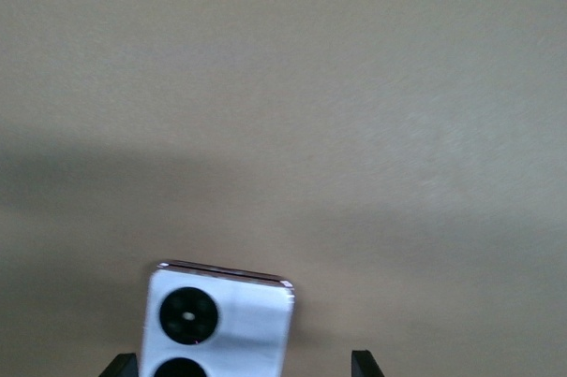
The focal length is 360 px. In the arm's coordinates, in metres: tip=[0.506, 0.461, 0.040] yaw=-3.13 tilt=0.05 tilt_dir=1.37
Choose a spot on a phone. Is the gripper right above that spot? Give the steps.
Phone: at (216, 360)
Where the gripper would land: (248, 337)
Gap right in the image: about -0.016 m
Gap up in the image: about -0.013 m
Image right, in the arm's axes = (cos(yaw), sin(yaw)) = (cos(-3.13), sin(-3.13)) = (-1.000, -0.012)
Image up, in the arm's axes = (-sin(yaw), cos(yaw)) = (0.012, -1.000)
Move = gap right * image right + gap up * image up = -0.016 * (-1.000, -0.012) + (-0.013) * (0.012, -1.000) = (0.016, 0.013) m
New position = tip + move = (0.506, 0.461) + (0.016, 0.013) = (0.522, 0.474) m
Length of the move = sqrt(0.016^2 + 0.013^2) = 0.021 m
Lined up (within 0.02 m)? 0.021 >= 0.02, so no
